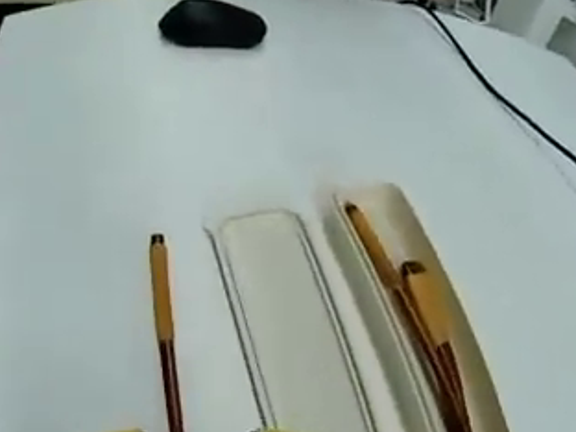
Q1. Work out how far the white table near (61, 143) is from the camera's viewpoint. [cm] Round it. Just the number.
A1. 24

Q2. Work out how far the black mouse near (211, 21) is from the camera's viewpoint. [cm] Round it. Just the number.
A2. 33

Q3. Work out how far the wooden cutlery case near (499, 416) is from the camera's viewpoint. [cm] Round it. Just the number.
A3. 18

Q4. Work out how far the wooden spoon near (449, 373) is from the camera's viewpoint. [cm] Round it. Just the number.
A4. 20

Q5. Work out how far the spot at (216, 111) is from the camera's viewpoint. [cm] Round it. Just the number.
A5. 28

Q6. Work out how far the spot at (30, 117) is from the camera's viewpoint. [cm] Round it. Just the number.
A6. 25

